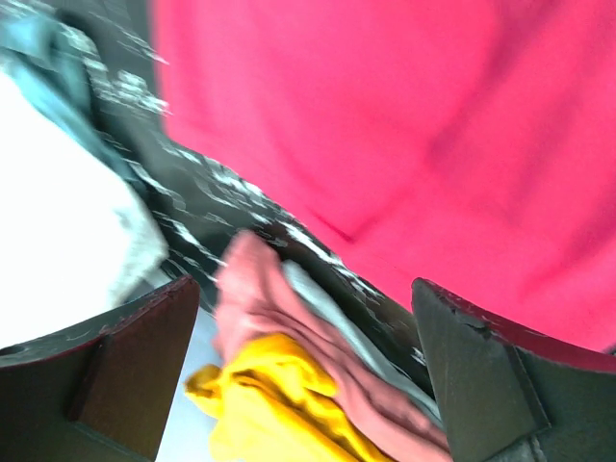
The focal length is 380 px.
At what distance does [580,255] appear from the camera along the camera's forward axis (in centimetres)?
16.1

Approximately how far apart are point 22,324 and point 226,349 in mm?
174

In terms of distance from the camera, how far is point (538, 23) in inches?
5.18

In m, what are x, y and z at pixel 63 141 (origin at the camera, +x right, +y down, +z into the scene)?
(-0.245, -0.092, 0.370)

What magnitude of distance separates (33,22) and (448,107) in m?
0.355

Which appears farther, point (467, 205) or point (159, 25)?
point (159, 25)

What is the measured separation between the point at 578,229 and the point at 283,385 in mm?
209

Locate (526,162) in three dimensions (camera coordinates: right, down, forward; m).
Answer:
(0.090, -0.030, 0.155)

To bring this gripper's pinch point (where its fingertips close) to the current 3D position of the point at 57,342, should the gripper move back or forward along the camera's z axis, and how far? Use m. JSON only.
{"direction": "back", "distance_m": 0.072}

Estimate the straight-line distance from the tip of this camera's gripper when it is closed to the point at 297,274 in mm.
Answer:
135

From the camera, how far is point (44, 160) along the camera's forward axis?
38.0cm

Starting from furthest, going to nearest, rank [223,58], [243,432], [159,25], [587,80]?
[243,432] > [159,25] > [223,58] > [587,80]

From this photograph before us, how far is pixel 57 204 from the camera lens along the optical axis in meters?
0.375

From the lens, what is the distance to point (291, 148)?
0.228 metres

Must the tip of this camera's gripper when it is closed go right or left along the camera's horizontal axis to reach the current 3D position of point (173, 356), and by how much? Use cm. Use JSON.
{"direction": "left", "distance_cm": 4.2}

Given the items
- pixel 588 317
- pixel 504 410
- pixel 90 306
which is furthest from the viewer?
pixel 90 306

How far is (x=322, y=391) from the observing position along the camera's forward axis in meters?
0.266

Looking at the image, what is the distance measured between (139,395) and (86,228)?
1.013 ft

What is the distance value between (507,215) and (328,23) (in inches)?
4.83

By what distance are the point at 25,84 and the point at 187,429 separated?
1.318 feet

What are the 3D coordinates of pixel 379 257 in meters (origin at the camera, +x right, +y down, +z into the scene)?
(0.043, 0.014, 0.229)

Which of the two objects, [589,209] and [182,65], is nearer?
[589,209]

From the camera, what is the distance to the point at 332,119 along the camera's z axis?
20.3 centimetres

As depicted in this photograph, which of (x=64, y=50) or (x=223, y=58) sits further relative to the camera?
(x=64, y=50)

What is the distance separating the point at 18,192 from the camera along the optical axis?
38.9cm

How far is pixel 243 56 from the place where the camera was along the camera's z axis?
0.216 metres

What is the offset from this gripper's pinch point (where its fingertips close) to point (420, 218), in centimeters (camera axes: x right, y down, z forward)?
(6.1, -2.8, 5.0)
